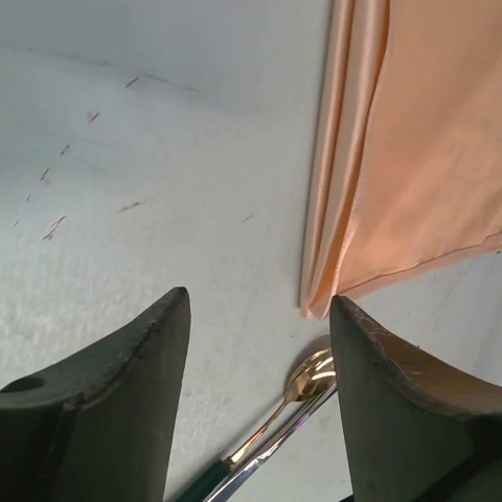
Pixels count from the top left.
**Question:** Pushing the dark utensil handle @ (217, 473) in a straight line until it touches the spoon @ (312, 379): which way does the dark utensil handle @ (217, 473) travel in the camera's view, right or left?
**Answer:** right

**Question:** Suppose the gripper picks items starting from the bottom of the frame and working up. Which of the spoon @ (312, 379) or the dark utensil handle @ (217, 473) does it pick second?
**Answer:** the spoon

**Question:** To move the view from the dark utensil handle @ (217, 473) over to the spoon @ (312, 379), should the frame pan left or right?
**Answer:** right

